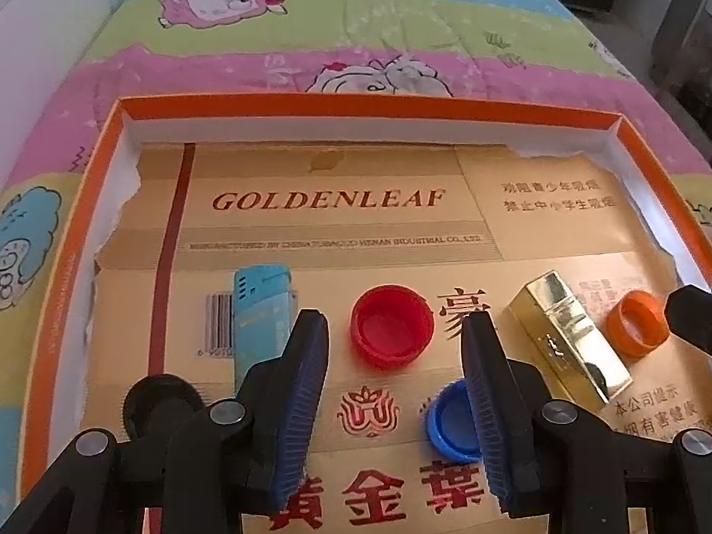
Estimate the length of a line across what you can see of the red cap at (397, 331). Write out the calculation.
Actual span: about 3.0 cm
Endpoints: (361, 295), (419, 353)
Span in pixels = sqrt((419 - 361)^2 + (353 - 295)^2) = 82 px
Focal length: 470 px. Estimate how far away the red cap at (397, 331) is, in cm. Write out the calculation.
Depth = focal length * actual span / span in pixels = 470 * 3.0 / 82 = 17.2 cm
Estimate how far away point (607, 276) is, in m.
0.216
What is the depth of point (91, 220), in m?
0.169
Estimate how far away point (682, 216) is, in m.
0.225
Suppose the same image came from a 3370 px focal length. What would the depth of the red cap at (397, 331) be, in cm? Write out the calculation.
Depth = focal length * actual span / span in pixels = 3370 * 3.0 / 82 = 123.3 cm
